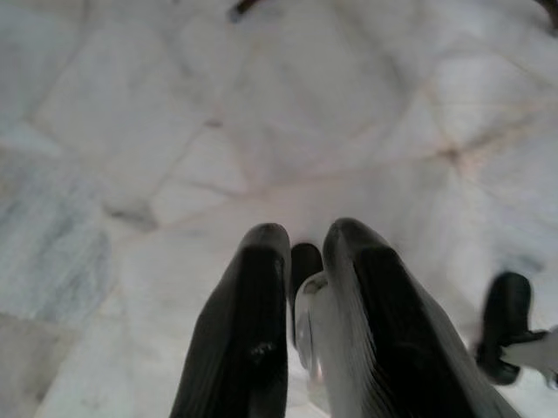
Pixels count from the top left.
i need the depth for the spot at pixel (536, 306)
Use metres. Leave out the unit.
0.632
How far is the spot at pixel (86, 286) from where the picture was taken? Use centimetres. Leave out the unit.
68.1
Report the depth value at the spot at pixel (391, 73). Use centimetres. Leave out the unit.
71.8
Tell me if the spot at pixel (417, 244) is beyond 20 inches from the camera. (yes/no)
yes
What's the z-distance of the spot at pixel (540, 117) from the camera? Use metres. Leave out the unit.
0.676
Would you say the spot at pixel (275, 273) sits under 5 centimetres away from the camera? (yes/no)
no
